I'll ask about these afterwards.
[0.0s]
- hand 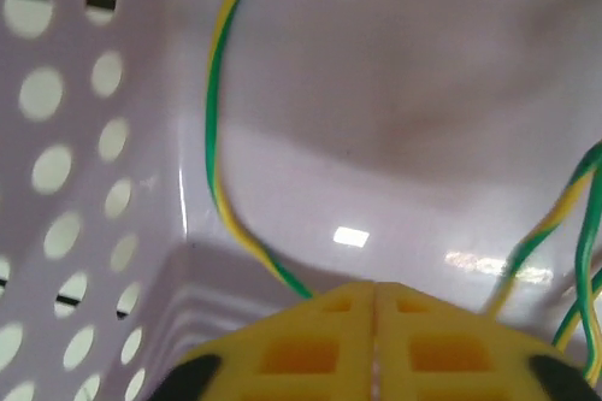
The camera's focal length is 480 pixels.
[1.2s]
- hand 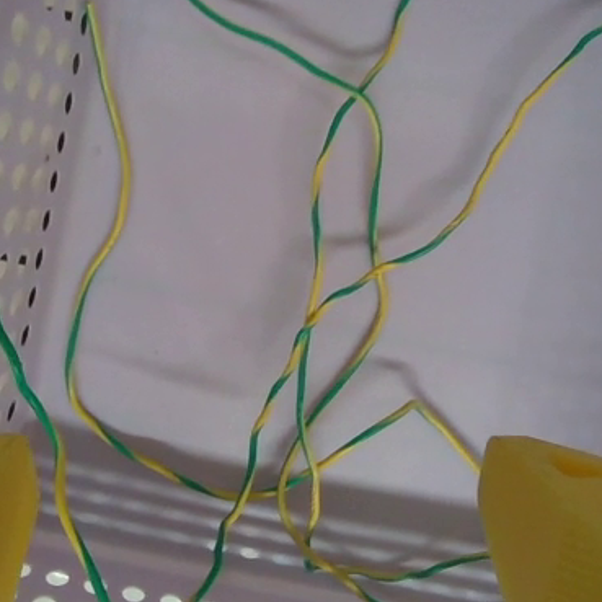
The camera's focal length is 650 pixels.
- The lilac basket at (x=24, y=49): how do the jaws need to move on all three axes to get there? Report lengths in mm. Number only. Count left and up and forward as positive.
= [69, 35, 129]
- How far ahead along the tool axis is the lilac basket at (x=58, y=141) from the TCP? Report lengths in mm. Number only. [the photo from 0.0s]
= 11
